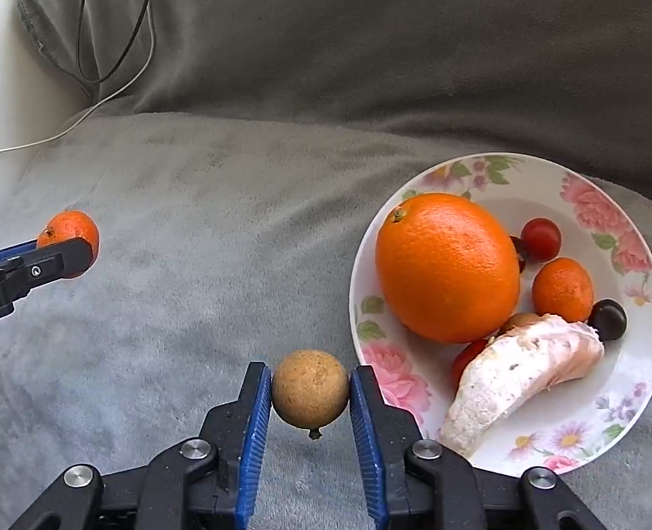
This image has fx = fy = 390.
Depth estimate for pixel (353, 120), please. 30.5 centimetres
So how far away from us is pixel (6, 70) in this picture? 28.8 centimetres
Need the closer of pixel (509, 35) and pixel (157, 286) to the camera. Pixel (509, 35)
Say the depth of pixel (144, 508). 5.3 centimetres
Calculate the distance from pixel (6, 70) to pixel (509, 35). 49.7 centimetres
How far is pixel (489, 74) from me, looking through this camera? 22.1 centimetres
